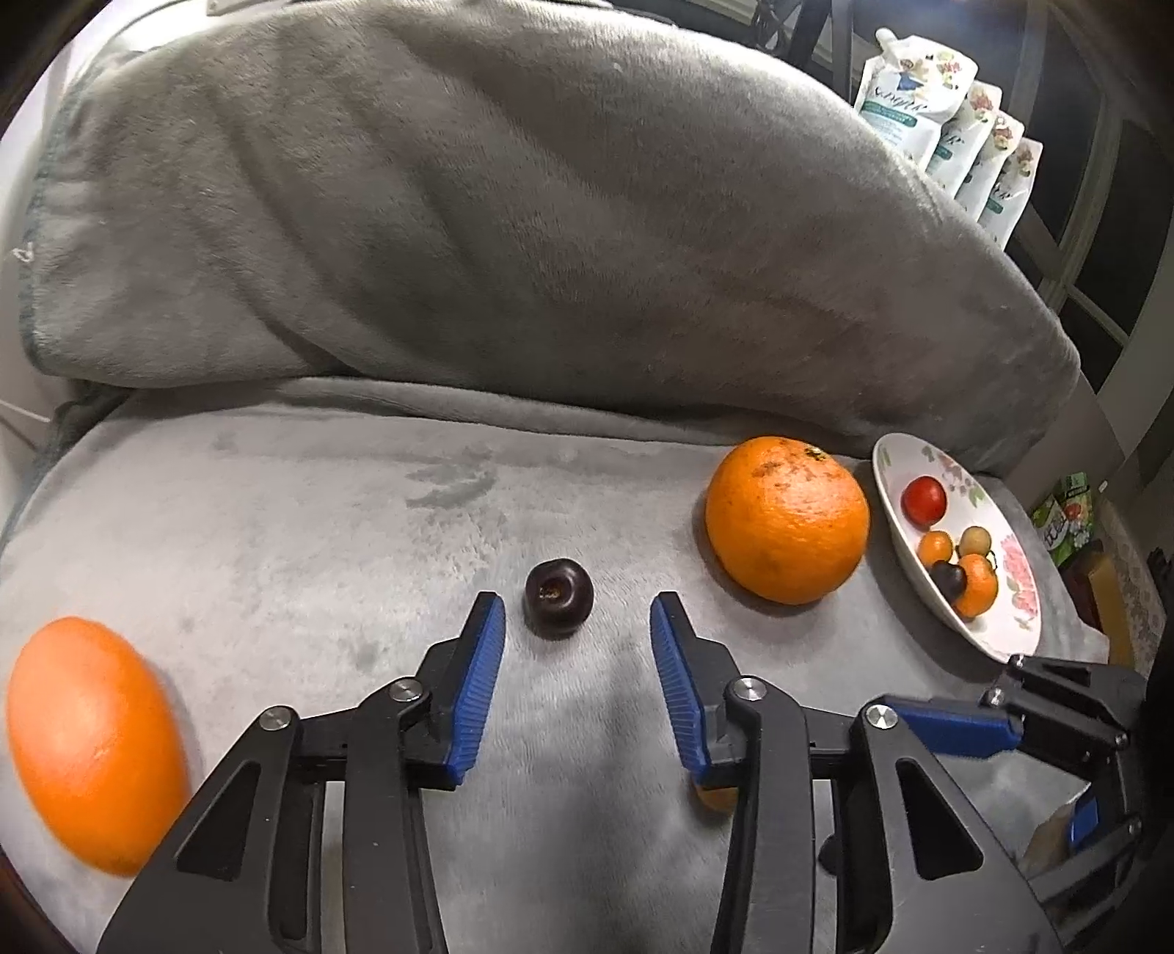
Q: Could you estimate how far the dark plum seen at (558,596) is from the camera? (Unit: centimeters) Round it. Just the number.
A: 14
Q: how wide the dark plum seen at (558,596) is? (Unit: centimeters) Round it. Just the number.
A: 2
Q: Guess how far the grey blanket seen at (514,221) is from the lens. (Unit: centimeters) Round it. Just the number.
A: 14
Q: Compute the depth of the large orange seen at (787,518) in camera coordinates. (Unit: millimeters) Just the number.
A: 148
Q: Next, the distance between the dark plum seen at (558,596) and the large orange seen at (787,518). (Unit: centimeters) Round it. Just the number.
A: 8
